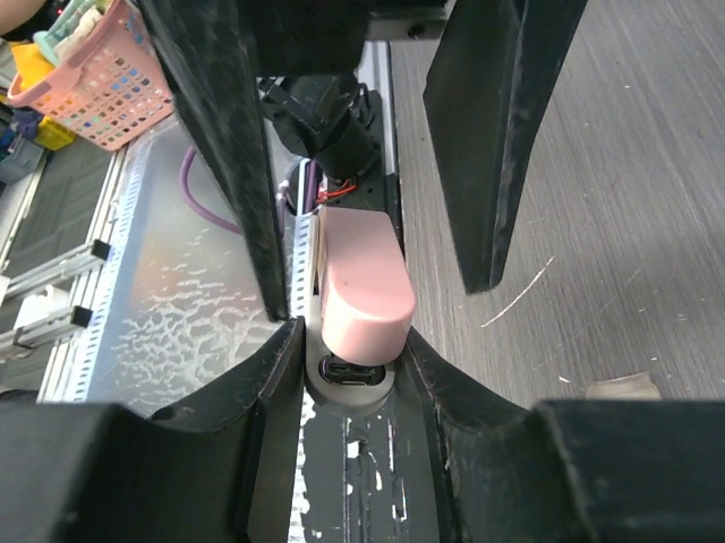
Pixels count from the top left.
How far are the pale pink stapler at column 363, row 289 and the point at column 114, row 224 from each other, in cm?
76.3cm.
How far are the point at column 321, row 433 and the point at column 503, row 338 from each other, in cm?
17.7cm.
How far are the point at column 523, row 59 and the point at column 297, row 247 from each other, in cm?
41.9cm.
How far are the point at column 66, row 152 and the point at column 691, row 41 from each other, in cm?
397.0cm.
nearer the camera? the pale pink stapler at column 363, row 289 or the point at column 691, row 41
The pale pink stapler at column 363, row 289.
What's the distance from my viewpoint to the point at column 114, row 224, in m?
0.746m.
